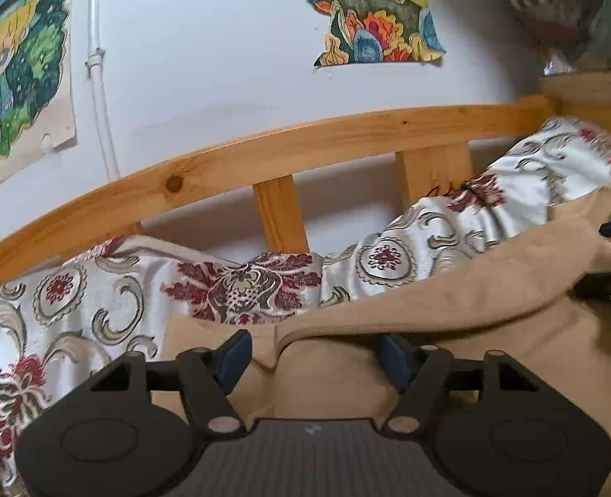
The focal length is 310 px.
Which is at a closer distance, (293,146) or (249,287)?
(249,287)

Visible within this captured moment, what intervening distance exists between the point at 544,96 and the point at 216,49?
55.8 cm

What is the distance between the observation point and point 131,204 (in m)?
0.308

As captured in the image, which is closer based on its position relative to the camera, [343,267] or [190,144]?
[343,267]

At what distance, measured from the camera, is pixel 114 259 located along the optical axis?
28.4cm

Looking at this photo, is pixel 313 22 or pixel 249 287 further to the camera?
pixel 313 22

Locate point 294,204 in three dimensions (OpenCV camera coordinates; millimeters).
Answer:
(-13, -52, 355)

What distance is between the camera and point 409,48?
39.9cm

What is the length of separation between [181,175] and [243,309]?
0.164 metres

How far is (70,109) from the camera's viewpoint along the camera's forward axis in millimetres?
306

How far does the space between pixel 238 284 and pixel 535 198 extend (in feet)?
1.117

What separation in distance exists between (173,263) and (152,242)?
4.2cm

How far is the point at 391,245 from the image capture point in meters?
0.319

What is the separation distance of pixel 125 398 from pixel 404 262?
265 millimetres

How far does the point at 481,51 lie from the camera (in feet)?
1.380

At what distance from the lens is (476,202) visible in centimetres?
32.4

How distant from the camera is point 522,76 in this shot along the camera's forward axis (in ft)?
1.471

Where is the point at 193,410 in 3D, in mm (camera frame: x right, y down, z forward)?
(-27, 39, 63)

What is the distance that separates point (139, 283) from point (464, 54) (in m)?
0.612

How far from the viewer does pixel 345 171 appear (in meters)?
0.374

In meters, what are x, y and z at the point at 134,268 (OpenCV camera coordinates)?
(-0.179, 0.019, 0.285)
